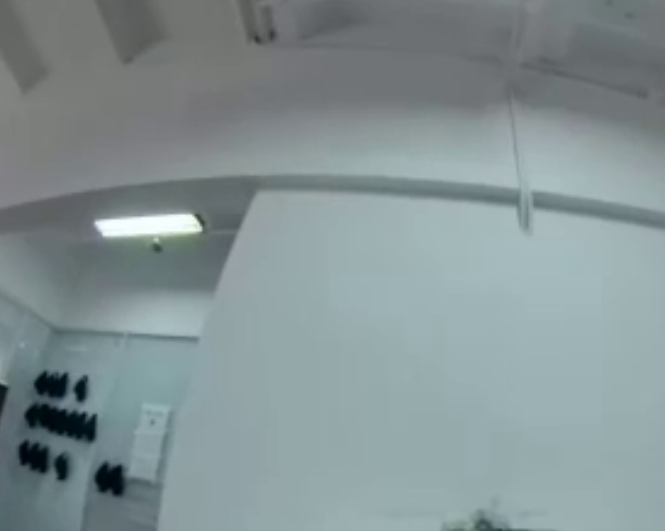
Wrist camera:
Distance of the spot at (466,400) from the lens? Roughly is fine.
0.9 m
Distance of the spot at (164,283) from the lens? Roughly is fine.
3.7 m
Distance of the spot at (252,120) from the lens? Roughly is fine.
1.9 m
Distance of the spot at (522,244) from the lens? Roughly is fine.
1.2 m
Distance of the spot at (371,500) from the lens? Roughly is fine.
0.8 m
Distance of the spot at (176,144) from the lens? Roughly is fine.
1.9 m
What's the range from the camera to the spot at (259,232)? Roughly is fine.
1.5 m
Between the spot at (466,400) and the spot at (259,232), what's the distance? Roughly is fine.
1.0 m
